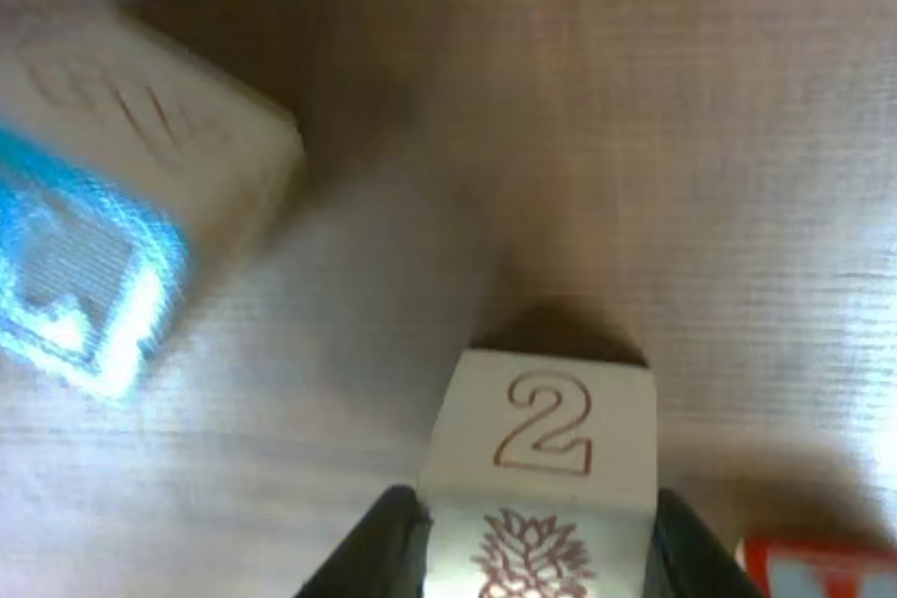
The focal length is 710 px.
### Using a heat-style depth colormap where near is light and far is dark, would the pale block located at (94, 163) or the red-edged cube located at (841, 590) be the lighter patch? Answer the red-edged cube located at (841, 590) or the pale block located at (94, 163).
The pale block.

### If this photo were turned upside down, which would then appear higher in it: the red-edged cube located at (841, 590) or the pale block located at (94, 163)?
The red-edged cube.

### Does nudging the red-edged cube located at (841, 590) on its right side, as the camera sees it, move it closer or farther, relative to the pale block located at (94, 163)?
Closer.

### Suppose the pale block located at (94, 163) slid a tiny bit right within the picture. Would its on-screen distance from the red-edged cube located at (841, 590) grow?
No.

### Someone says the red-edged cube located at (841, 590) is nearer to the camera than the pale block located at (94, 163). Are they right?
No.

